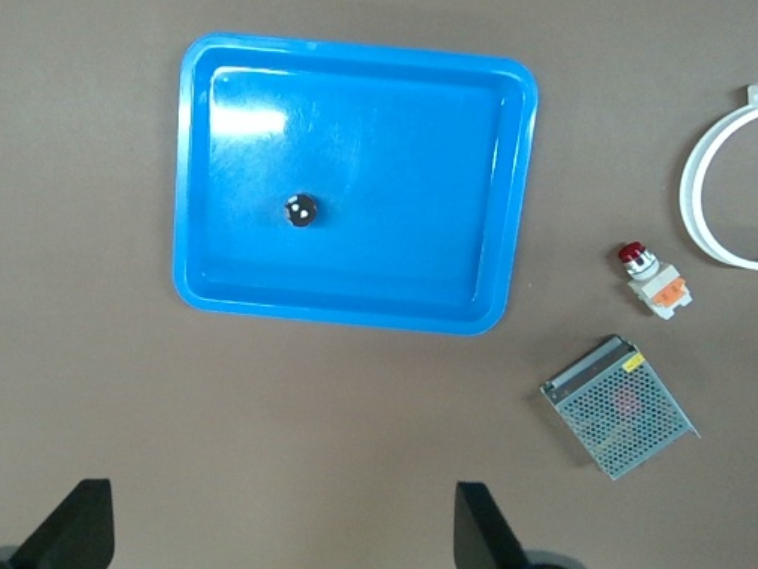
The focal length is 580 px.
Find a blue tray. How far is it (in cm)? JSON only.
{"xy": [407, 144], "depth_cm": 57.6}
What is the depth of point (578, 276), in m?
0.602
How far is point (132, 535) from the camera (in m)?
0.679
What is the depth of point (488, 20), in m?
0.551
